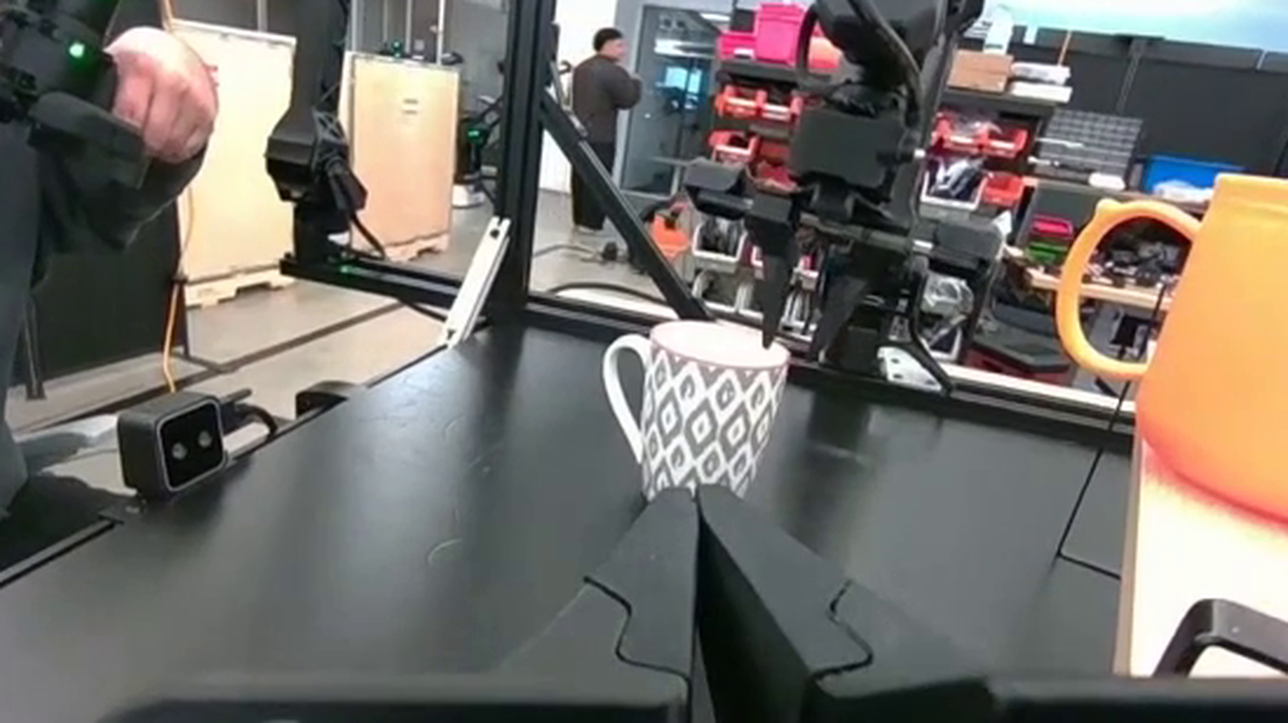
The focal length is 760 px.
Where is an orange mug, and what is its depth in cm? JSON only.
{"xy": [1251, 416], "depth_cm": 20.1}
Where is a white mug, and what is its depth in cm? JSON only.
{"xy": [714, 374], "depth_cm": 40.7}
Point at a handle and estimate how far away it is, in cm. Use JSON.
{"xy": [1115, 214], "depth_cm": 25.4}
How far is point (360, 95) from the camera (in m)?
3.157
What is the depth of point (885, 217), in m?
0.442
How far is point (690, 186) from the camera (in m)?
0.463
